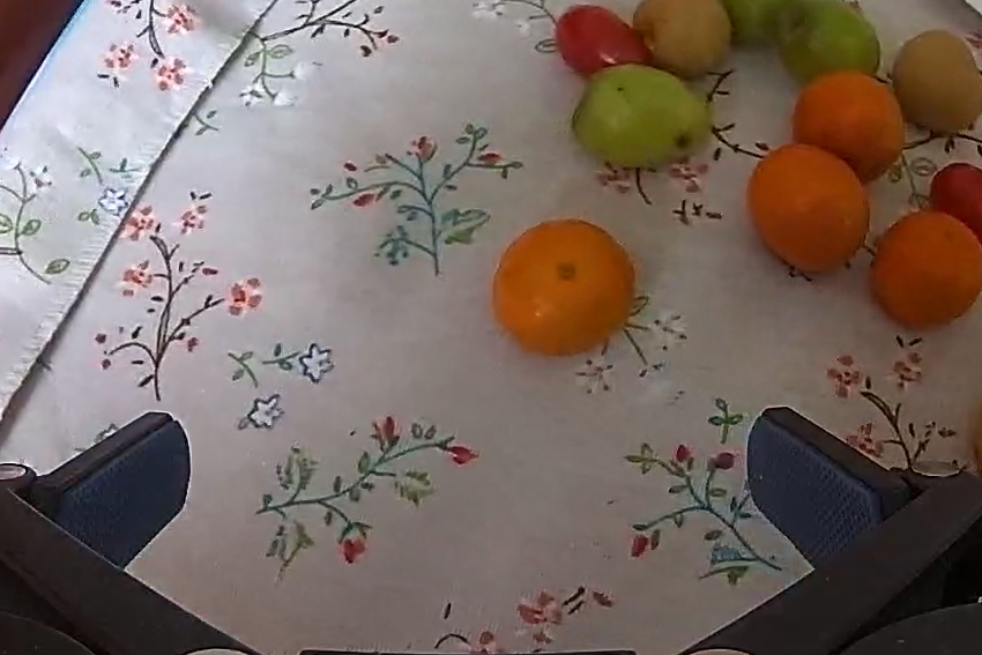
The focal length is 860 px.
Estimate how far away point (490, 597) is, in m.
0.185
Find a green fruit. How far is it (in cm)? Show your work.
Position in the image: (639, 119)
Endpoints: (573, 116), (709, 116)
Span in pixels = 709 − 573 = 136 px
Actual span ≈ 3.7 cm
Depth = focal length × actual span ÷ span in pixels = 860 × 3.7 ÷ 136 = 23.4 cm
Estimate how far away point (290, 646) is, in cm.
18.2
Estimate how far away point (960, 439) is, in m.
0.189
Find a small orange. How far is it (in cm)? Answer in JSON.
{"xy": [928, 276], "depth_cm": 19.0}
